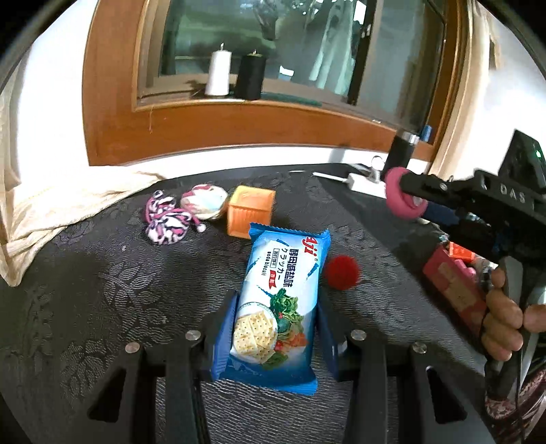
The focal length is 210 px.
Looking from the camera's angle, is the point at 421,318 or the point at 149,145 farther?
the point at 149,145

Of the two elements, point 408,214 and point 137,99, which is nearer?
point 408,214

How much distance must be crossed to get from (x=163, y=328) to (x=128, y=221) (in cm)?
19.4

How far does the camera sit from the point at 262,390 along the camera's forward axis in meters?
0.145

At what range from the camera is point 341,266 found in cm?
23.1

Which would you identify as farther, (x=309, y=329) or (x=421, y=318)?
(x=421, y=318)

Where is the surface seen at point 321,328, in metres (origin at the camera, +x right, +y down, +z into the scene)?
(0.022, 0.042, 0.092)

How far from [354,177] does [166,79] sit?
0.524 metres

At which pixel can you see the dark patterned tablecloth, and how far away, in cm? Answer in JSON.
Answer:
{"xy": [102, 290], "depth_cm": 17.9}

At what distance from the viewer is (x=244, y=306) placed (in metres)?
0.100

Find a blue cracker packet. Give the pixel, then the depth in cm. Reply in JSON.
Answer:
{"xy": [283, 290], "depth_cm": 10.4}

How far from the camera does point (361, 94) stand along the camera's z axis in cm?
59.7

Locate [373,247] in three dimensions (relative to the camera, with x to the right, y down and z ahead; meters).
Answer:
(0.159, 0.013, 0.317)

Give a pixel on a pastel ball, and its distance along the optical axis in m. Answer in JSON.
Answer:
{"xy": [205, 202], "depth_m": 0.253}

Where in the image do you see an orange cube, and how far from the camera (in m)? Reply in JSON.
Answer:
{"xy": [251, 212], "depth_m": 0.260}

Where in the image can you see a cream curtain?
[51, 205]

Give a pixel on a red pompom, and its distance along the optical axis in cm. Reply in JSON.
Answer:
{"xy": [342, 272], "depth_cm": 22.9}

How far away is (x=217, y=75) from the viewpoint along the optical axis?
1.037 feet

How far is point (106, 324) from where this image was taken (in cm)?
15.2

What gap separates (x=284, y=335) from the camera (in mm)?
92

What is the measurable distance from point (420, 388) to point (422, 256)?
1.192 ft

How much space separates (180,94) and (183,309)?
1.396 feet

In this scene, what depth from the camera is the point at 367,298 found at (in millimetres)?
237
